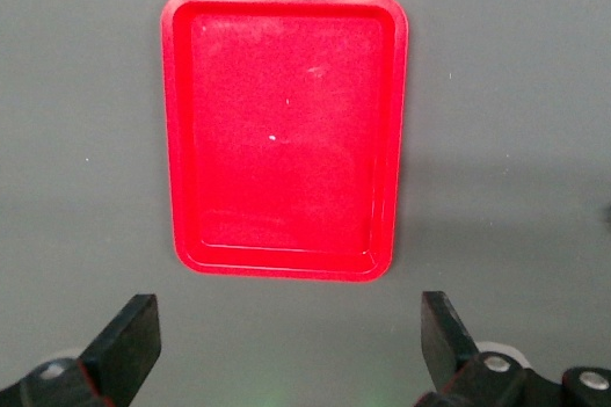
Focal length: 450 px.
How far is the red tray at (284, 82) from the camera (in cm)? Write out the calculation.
Real size ≈ 26.5 cm
Edges: (168, 133), (399, 138)
Size in the image = √((399 - 168)² + (138 - 133)²) = 231 px
Depth = focal length · real size / size in the image = 450 · 26.5 / 231 = 51.6 cm
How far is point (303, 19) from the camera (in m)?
0.496
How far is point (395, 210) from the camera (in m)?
0.549
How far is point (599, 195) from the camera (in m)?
0.530
